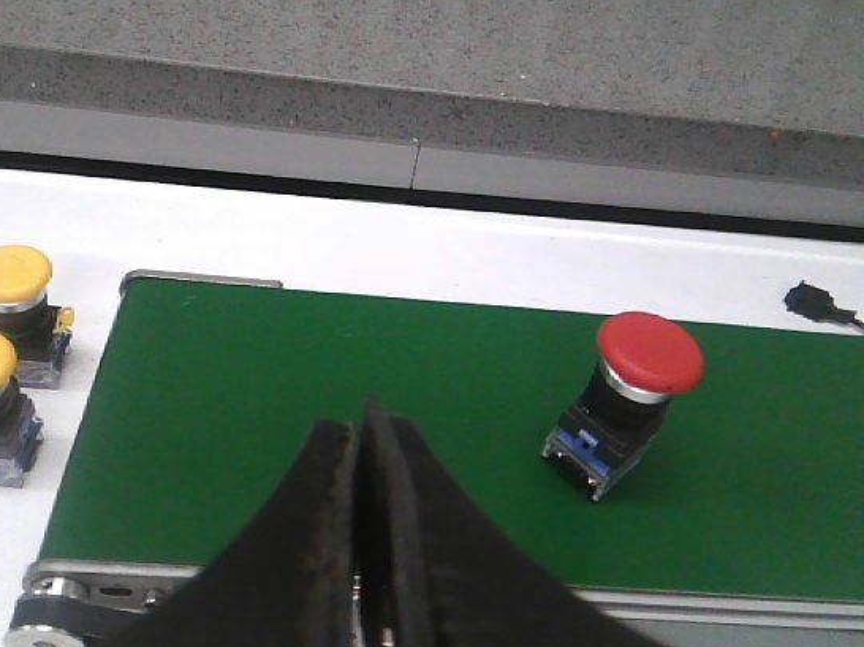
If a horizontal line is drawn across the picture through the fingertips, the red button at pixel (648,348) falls above it.
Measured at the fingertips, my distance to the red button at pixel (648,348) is 21.1 centimeters.
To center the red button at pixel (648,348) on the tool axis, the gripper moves 11.2 centimeters right and 5.2 centimeters down.
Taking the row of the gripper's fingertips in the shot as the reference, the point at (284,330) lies above it.
